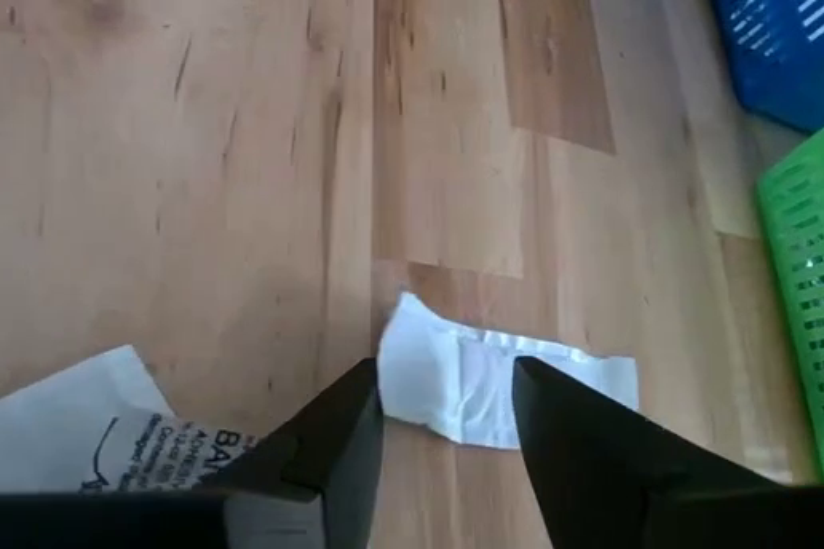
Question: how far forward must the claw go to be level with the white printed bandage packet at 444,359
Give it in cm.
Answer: Estimated 1.0 centimeters.

